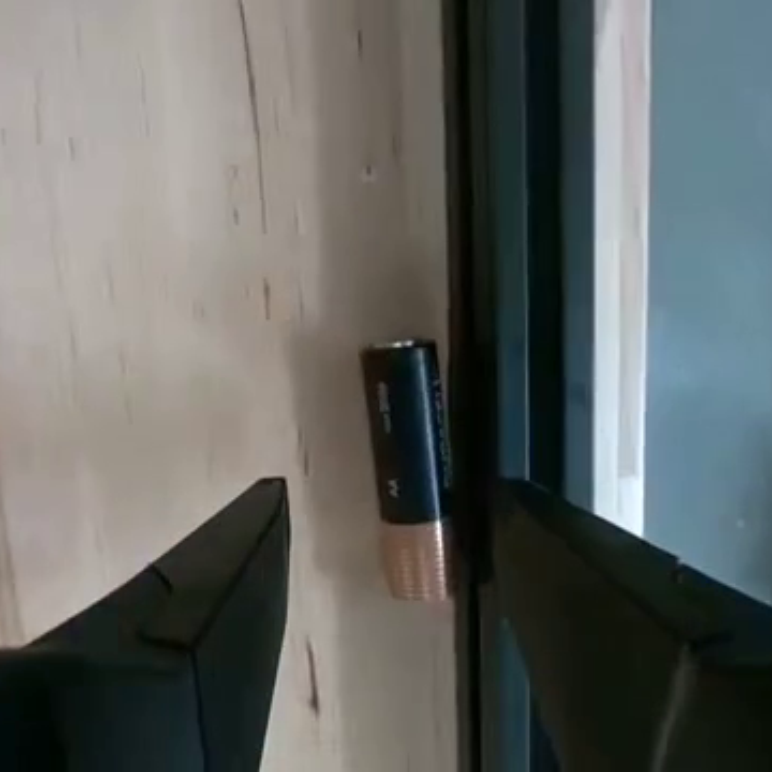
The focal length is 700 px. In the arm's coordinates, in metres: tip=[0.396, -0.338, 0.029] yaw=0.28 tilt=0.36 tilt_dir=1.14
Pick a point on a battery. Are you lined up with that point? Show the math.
Battery: at (410, 466)
Going straight down, the gripper lands at: (363, 473)
Gap right in the image ~ 0.008 m
Gap up in the image ~ 0.002 m
Image right, in the arm's axes = (cos(yaw), sin(yaw)) = (cos(0.28), sin(0.28)) = (0.961, 0.276)
Image up, in the arm's axes = (-sin(yaw), cos(yaw)) = (-0.276, 0.961)
Move = gap right * image right + gap up * image up = 0.008 * (0.961, 0.276) + 0.002 * (-0.276, 0.961) = (0.007, 0.004) m
Target = tip + move = (0.396, -0.338) + (0.007, 0.004) = (0.403, -0.334) m
Length of the move = sqrt(0.007**2 + 0.004**2) = 0.008 m
Lined up (within 0.02 m)? 0.008 < 0.02, so yes
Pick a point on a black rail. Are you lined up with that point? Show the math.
Black rail: at (472, 281)
Going straight down, the gripper lands at: (363, 473)
Gap right in the image ~ 0.021 m
Gap up in the image ~ 0.036 m
Image right, in the arm's axes = (cos(yaw), sin(yaw)) = (cos(0.28), sin(0.28)) = (0.961, 0.276)
Image up, in the arm's axes = (-sin(yaw), cos(yaw)) = (-0.276, 0.961)
Move = gap right * image right + gap up * image up = 0.021 * (0.961, 0.276) + 0.036 * (-0.276, 0.961) = (0.010, 0.040) m
Target = tip + move = (0.396, -0.338) + (0.010, 0.040) = (0.406, -0.298) m
Length of the move = sqrt(0.010**2 + 0.040**2) = 0.041 m
Lined up (within 0.02 m)? 0.041 >= 0.02, so no
